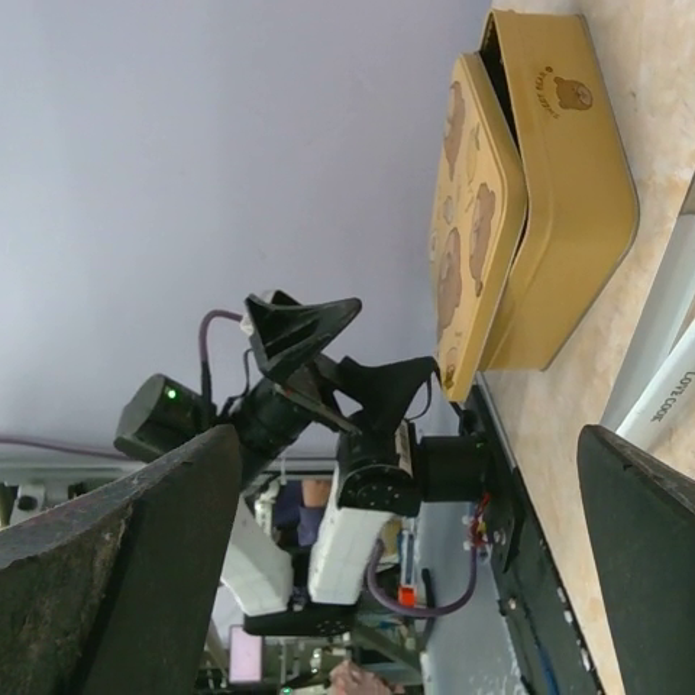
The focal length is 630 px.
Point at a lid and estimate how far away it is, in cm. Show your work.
Location: (478, 191)
Edges: (456, 401), (494, 92)
Size in pixels = √((494 − 456)² + (401 − 92)²) = 311 px
Real size ≈ 20.2 cm
Depth = focal length × real size ÷ size in pixels = 630 × 20.2 ÷ 311 = 40.9 cm
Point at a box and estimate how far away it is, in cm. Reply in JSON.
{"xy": [535, 223], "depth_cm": 31.7}
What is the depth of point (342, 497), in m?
0.548
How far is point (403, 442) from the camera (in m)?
0.559
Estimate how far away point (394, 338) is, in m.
0.878
